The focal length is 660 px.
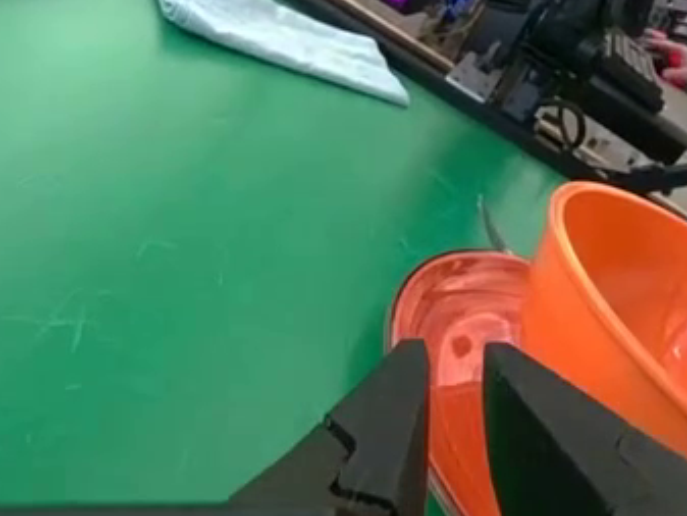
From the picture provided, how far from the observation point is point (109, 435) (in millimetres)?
215

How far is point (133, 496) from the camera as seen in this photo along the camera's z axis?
0.203 meters

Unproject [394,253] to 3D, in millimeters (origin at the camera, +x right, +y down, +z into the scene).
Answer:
(29, -2, 372)

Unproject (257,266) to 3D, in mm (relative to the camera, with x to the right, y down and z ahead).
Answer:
(-39, 4, 312)

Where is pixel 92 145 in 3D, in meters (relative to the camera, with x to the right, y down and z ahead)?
(-0.122, -0.055, 0.332)

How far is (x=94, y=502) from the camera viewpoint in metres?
0.197

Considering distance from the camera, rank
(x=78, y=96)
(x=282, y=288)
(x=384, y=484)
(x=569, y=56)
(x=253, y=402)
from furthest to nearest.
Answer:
(x=569, y=56) > (x=78, y=96) > (x=282, y=288) > (x=253, y=402) > (x=384, y=484)

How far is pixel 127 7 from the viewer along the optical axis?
0.479 m

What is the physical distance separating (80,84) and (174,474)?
0.804ft

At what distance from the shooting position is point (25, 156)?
12.00 inches

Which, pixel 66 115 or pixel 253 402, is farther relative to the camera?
pixel 66 115

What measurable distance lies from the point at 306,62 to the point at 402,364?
469 millimetres

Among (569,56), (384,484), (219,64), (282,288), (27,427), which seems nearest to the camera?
(384,484)

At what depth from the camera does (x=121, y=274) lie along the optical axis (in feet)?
0.891

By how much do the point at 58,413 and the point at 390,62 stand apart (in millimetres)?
523

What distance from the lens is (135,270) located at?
0.909 ft

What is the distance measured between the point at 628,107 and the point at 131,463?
30.99 inches

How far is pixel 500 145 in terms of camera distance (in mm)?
607

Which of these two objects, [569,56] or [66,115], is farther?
[569,56]

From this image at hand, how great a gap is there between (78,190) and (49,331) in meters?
0.086

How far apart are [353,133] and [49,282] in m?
0.271

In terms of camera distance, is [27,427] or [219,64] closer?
[27,427]

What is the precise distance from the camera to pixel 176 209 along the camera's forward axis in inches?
12.61
